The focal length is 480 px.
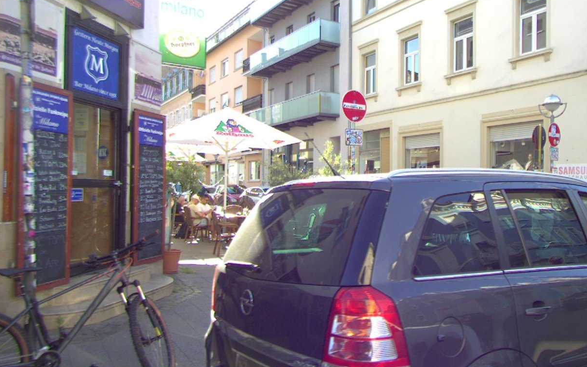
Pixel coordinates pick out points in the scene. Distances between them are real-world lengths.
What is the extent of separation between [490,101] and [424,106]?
127 inches

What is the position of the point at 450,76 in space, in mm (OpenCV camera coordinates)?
(6064, -3866, 17545)

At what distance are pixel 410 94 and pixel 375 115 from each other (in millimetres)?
2330

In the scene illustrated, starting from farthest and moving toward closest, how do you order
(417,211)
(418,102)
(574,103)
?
(418,102), (574,103), (417,211)

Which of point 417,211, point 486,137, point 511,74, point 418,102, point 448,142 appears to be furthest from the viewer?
point 418,102

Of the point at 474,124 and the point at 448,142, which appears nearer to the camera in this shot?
the point at 474,124

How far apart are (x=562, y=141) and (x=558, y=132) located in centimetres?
33

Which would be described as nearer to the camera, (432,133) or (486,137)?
(486,137)

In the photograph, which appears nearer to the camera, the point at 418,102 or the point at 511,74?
the point at 511,74

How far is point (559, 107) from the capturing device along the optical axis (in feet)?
44.8

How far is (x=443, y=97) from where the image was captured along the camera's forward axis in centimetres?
1771

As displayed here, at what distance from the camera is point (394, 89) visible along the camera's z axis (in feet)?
67.0

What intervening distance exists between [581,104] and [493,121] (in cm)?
318

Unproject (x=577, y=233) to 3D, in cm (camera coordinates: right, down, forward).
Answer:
(180, 30, 284)

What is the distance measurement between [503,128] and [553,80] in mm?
2289

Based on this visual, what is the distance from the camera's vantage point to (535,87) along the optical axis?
14.3 m

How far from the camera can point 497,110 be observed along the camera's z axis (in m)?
15.6

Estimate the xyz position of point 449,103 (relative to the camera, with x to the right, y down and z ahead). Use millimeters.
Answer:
(6050, -2912, 17566)

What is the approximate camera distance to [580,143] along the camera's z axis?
13043mm

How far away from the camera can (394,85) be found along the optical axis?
66.3 feet

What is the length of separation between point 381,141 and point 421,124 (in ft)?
9.62

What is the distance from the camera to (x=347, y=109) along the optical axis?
29.1ft

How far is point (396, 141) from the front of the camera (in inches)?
795
